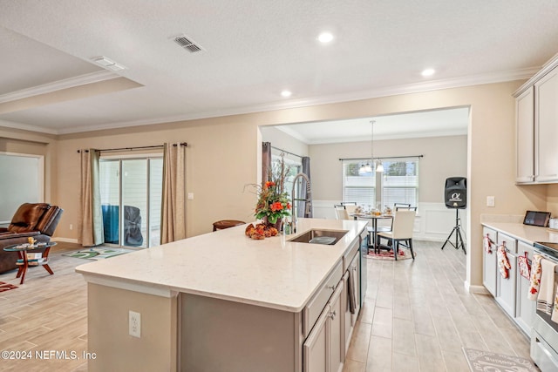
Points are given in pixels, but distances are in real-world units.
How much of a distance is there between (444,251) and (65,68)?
23.5 feet

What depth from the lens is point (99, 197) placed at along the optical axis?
239 inches

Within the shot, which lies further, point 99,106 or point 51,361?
point 99,106

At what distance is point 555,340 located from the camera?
1.73 meters

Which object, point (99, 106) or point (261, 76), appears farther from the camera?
point (99, 106)

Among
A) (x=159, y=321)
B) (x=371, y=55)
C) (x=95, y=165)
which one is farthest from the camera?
(x=95, y=165)

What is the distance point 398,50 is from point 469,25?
0.58 meters

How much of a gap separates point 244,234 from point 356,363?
1348mm

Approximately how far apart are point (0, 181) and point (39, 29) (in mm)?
5184

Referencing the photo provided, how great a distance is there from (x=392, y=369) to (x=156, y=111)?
195 inches

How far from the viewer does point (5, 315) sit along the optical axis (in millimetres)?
2791

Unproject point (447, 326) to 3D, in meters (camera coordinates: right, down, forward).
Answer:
(1.62, 1.34, 2.59)

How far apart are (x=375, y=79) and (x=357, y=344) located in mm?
2970

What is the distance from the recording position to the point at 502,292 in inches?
108

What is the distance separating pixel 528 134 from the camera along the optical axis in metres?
2.92

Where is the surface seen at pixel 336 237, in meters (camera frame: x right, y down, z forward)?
(0.57, 0.52, 2.72)

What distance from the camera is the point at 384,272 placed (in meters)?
4.21

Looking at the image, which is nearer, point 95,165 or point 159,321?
point 159,321

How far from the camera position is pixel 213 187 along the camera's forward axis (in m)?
4.88

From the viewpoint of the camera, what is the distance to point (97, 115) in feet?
16.8

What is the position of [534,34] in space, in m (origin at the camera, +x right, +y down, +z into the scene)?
(2.28, -1.35, 2.41)

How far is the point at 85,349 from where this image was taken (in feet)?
7.39

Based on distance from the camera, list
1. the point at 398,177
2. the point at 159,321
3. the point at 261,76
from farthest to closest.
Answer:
the point at 398,177 > the point at 261,76 > the point at 159,321
